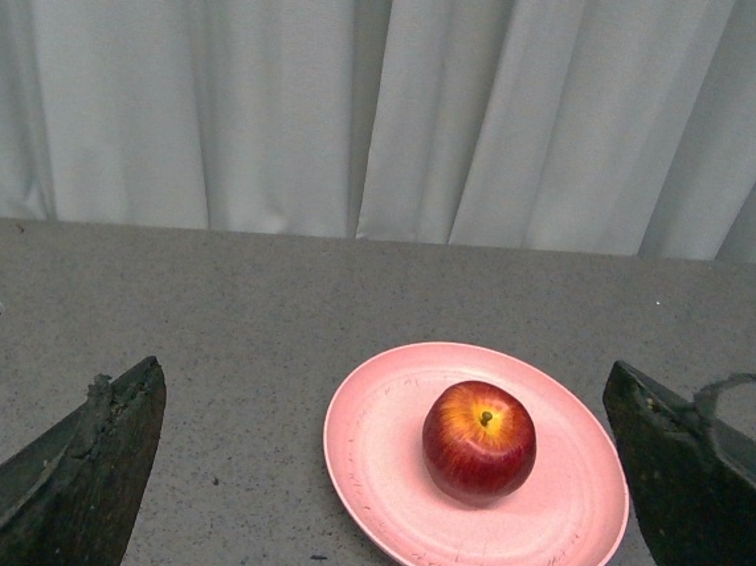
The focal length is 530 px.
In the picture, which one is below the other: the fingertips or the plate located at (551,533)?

The plate located at (551,533)

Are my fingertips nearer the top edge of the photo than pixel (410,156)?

No

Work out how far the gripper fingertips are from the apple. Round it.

~11 in

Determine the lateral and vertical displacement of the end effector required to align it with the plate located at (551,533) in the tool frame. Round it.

Right by 6 in, down by 11 in

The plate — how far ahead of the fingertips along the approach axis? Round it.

~6 in

